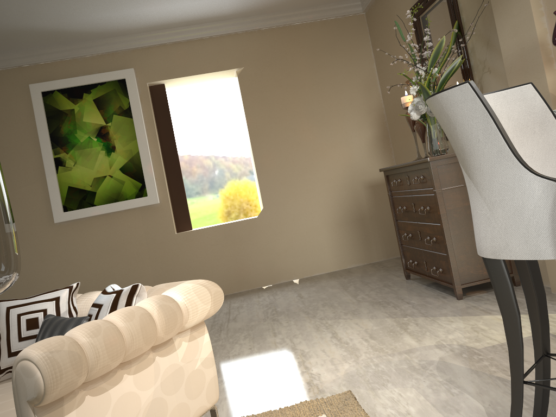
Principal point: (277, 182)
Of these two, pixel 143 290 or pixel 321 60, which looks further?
pixel 321 60

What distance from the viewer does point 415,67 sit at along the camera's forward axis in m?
2.70

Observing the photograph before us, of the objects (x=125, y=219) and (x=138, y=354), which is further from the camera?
(x=125, y=219)

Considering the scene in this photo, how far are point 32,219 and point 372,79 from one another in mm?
3207

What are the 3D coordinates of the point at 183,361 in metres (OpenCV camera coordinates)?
(-0.28, 0.53, 1.42)

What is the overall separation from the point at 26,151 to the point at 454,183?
3393mm

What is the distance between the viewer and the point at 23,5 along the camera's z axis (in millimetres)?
3275

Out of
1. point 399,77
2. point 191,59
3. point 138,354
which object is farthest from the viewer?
point 191,59

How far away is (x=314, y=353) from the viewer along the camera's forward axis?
2.27 metres

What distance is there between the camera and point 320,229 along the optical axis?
430 centimetres

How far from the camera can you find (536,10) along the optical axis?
87.8 inches

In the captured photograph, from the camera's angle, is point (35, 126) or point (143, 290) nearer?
point (143, 290)

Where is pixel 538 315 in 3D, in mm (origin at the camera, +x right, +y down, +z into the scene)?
(678, 345, 1249)

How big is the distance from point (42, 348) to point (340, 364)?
1364 mm

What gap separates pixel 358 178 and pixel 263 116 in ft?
3.37

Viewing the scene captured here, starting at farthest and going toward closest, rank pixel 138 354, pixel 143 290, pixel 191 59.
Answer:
pixel 191 59 > pixel 143 290 > pixel 138 354

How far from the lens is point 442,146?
9.01 ft

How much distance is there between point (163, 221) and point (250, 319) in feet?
4.57

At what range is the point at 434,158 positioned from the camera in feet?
8.74

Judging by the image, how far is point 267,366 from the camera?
2226 millimetres

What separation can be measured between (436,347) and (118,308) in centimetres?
135

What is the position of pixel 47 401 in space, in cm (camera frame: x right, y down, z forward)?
(-48, 46, 101)

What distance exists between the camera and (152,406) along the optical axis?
128 cm
